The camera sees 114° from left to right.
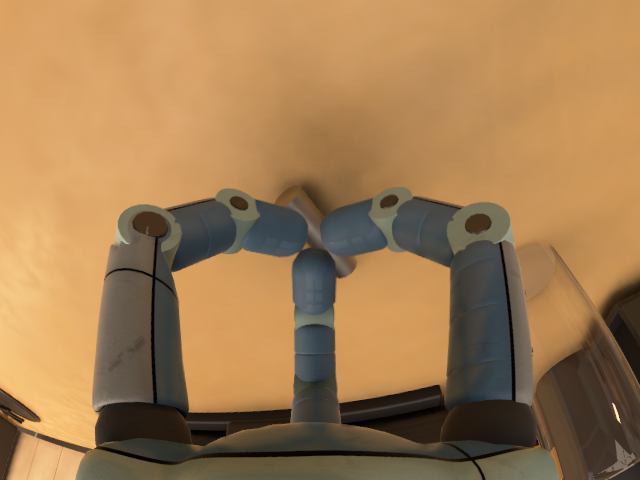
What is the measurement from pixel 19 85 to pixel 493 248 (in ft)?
0.753

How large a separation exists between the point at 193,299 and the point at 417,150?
17.3 cm

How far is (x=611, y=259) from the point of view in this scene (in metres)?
0.203

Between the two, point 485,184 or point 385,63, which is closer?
point 385,63

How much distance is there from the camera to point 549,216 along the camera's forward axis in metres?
0.174

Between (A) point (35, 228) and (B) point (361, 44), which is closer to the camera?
(B) point (361, 44)

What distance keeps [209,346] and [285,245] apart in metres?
0.182

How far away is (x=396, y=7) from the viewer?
107mm

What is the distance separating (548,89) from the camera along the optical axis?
12.4 cm

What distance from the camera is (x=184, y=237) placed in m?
0.081

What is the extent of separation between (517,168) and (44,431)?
4.327 ft

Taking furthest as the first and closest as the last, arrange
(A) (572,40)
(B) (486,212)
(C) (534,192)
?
(C) (534,192), (A) (572,40), (B) (486,212)

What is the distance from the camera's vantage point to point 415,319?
0.759 feet

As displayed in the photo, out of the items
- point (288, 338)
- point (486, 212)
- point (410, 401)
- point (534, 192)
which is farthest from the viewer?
point (410, 401)

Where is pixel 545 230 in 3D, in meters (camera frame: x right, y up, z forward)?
(0.152, 0.006, 0.182)

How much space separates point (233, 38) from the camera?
0.375 ft

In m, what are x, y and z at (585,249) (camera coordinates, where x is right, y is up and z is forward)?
(0.209, -0.007, 0.194)

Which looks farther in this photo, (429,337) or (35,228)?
(429,337)

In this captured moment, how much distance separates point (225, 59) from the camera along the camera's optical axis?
120 mm

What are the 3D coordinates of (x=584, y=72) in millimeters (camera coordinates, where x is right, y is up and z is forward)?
(142, 90, 115)

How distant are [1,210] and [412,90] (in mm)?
285

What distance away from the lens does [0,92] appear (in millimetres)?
108
